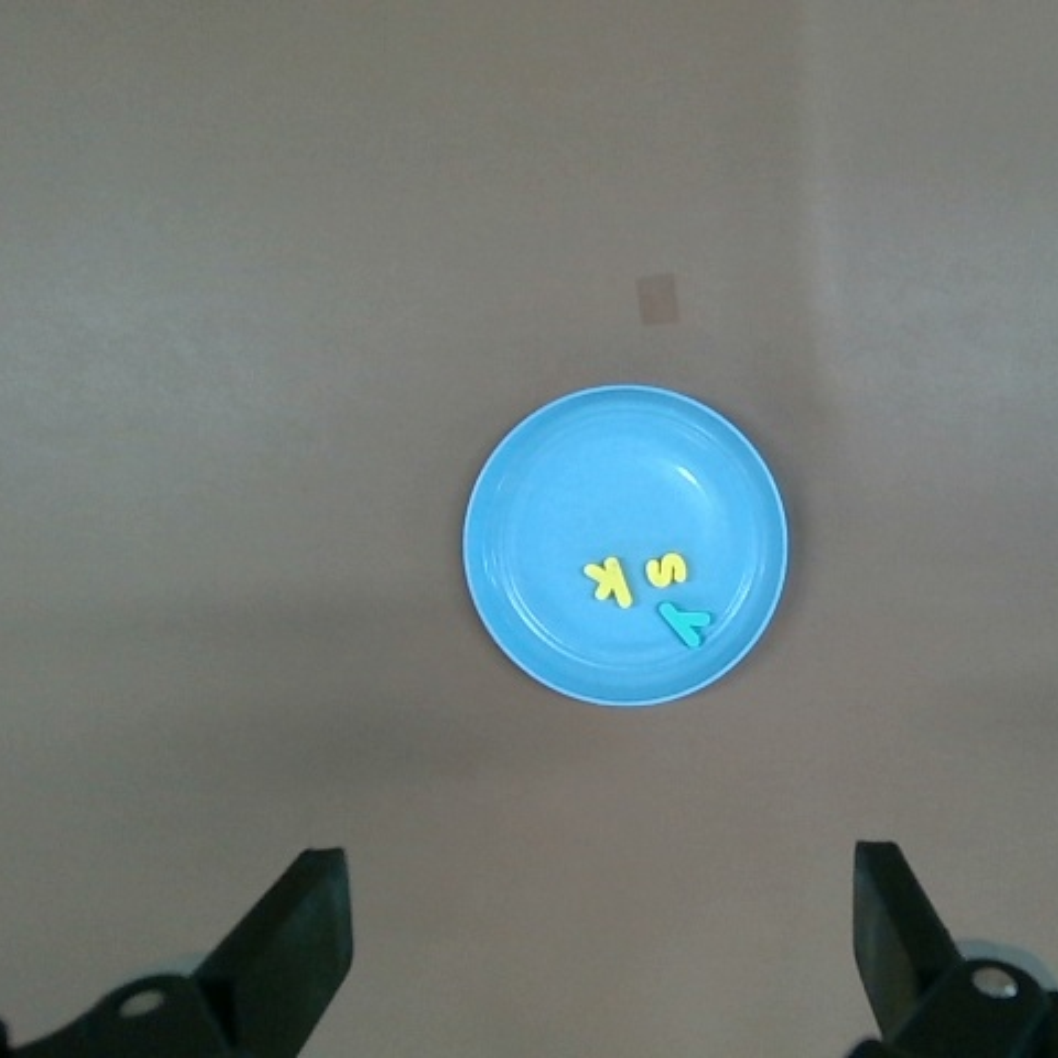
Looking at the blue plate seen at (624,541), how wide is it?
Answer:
197mm.
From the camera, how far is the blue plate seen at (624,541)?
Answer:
539mm.
